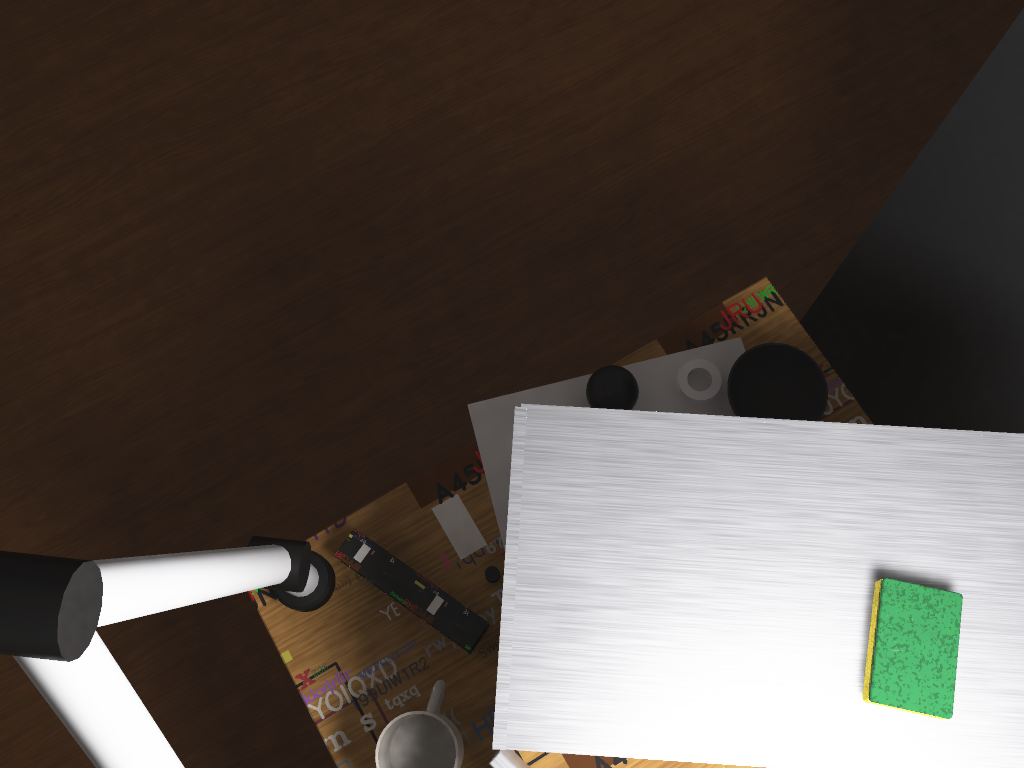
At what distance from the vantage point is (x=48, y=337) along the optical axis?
2.228 metres

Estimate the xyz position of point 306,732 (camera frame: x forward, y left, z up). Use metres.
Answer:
(1.981, 0.391, -0.663)

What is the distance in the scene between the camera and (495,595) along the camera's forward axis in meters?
1.275

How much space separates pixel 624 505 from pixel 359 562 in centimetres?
41.1

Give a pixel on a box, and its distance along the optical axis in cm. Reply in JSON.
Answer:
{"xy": [412, 590], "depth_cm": 123.4}

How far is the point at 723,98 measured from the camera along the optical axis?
239.9 cm

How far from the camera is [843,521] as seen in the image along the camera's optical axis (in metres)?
0.963

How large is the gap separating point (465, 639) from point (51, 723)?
1.183 m

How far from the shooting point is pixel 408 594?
48.54 inches

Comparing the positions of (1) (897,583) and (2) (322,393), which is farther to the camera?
(2) (322,393)

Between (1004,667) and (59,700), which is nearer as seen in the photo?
(59,700)

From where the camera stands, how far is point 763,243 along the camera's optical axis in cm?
228.7

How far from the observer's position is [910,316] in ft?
5.056

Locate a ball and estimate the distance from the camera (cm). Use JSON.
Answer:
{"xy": [612, 388], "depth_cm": 128.4}

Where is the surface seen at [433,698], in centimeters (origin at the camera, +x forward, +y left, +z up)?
(114.5, 8.6, -34.6)

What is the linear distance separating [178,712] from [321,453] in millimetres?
566

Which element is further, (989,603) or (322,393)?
(322,393)

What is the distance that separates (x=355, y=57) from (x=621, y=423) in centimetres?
171.9

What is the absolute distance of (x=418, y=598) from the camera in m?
1.231
